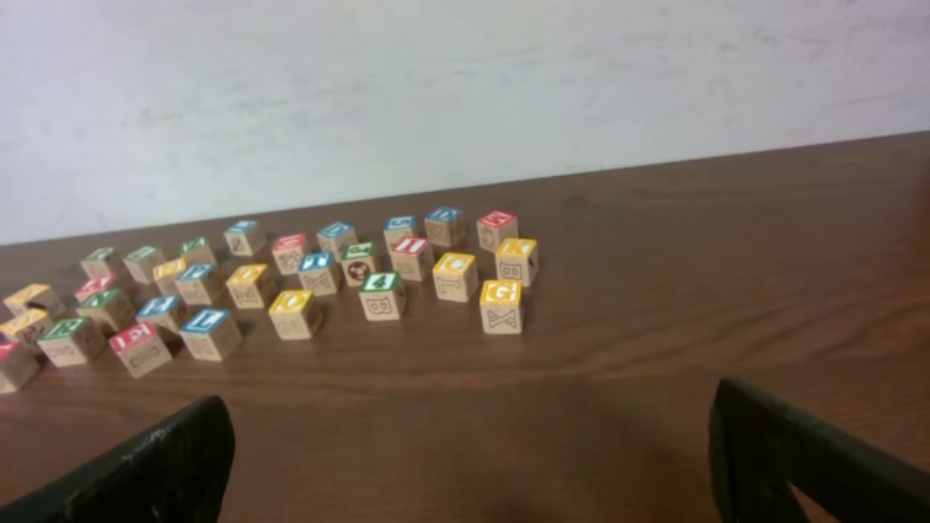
If a tag for the gripper must sit beside it facing away from the wooden block @ (73,343), should it go on the gripper's right or left side? Answer in JSON.
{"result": "right"}
To nudge the wooden block @ (73,343) with the gripper, which way should the gripper head, right or left, from the camera's view? Answer in JSON.
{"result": "left"}
